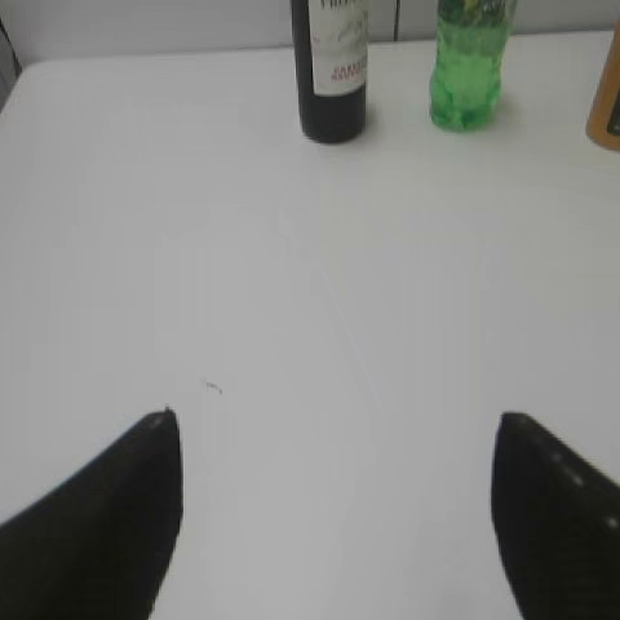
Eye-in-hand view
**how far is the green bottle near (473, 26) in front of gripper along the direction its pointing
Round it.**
41 cm

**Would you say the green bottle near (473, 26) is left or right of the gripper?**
Right

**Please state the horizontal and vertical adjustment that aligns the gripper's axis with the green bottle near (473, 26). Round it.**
Right 11 cm, up 9 cm

